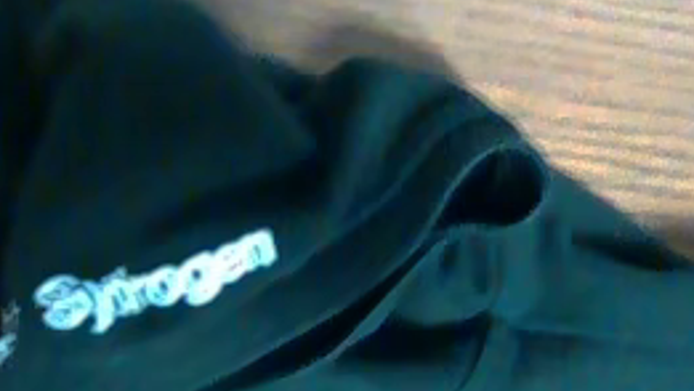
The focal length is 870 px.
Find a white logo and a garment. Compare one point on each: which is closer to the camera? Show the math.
White logo: pixel (75, 301), depth ≈ 15.6 cm
Garment: pixel (331, 373), depth ≈ 20.1 cm
Comparison: 15.6 < 20.1
Closer to the camera: white logo
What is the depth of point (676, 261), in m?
0.25
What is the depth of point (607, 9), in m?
0.27
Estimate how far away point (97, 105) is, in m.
0.16
